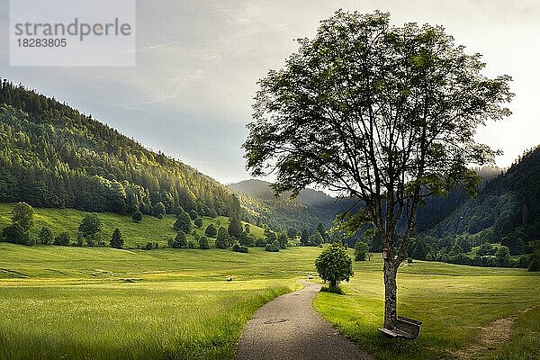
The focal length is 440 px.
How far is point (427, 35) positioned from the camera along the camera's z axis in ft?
77.9

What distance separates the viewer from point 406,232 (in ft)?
80.4

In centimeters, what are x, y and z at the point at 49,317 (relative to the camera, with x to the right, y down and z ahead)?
(-1596, 996, 3184)

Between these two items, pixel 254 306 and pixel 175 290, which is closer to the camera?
pixel 254 306

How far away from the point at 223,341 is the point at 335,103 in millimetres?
13447

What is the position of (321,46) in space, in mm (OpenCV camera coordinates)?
(2912, -7521, 24703)

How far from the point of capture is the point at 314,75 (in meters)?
25.0

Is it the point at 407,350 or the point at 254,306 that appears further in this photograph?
the point at 254,306

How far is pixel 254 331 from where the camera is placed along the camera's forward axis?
1021 inches

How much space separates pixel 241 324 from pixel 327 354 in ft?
31.6

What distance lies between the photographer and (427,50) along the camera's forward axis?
77.6 feet

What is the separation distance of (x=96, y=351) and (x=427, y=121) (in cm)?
1992

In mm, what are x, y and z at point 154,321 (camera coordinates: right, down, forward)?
(-7200, 8825, 27328)

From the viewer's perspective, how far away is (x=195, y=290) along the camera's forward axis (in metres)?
68.3

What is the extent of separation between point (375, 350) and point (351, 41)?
1607 cm

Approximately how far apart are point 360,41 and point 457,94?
5.98m

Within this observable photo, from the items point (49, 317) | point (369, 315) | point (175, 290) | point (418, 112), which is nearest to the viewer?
point (418, 112)

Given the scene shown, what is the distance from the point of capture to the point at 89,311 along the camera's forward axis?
35.7 meters

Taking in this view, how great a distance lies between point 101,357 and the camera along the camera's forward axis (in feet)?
59.1

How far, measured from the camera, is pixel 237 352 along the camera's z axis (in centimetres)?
1989

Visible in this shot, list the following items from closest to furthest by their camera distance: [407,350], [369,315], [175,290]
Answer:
[407,350]
[369,315]
[175,290]

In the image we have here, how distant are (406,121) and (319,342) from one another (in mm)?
12667
